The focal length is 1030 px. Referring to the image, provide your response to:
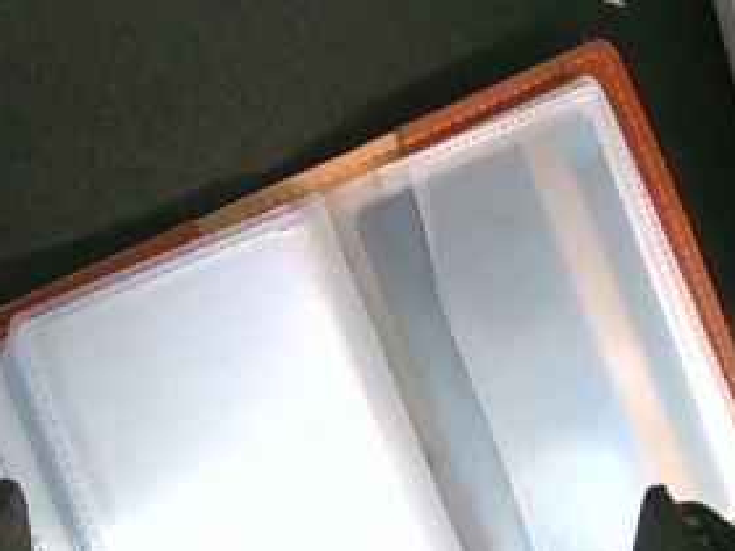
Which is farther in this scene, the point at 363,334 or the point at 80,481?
the point at 363,334

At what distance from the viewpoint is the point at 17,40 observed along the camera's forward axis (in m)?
0.16

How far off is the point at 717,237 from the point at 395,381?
0.11 m

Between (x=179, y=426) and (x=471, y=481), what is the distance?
0.186 feet

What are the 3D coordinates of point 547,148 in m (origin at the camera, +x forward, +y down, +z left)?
(0.198, -0.024, -0.034)

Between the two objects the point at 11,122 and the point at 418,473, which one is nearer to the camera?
the point at 11,122

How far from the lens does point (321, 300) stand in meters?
0.17

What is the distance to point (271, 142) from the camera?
185 mm

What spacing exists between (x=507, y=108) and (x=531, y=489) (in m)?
0.07

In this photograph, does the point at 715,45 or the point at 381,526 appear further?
the point at 715,45

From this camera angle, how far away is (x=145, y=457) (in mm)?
155

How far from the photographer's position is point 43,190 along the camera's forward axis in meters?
0.16

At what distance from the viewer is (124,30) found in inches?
6.75

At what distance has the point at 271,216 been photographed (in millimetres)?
171

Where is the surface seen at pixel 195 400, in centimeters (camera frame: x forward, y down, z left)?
(16.0, 1.9, 2.7)

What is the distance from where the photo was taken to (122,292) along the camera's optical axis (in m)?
0.16

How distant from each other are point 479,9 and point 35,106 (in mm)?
97

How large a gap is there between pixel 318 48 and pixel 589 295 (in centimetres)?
7.0

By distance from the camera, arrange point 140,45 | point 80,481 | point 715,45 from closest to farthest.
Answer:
point 80,481, point 140,45, point 715,45

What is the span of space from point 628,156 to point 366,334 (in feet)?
0.22

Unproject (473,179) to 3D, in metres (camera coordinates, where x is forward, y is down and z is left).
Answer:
(0.191, -0.018, -0.019)

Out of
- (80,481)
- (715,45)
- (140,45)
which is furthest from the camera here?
(715,45)

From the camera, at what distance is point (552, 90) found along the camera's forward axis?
20.0 centimetres
